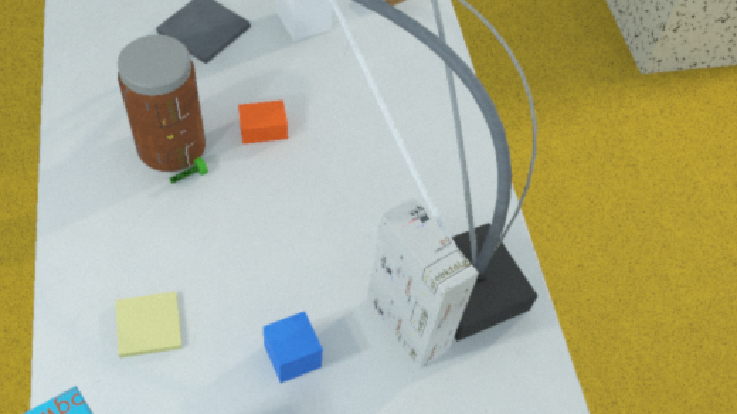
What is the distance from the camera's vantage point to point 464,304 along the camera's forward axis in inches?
27.69

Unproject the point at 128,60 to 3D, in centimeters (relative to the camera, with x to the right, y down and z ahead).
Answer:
(-23.4, -14.3, 78.6)

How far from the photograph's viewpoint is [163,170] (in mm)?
876

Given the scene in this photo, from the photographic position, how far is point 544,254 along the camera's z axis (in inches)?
73.43

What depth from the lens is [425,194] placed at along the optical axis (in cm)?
75.4

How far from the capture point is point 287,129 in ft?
2.98

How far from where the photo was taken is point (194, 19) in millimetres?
1007

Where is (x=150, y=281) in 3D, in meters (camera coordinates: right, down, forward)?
(-0.220, 0.075, 0.807)

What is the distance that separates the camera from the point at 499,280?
79.9 centimetres

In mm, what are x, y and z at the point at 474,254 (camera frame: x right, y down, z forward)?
(101, 46, 784)

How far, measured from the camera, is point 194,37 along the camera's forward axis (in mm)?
989

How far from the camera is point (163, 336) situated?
76.5 centimetres

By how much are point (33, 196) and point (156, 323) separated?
4.025ft
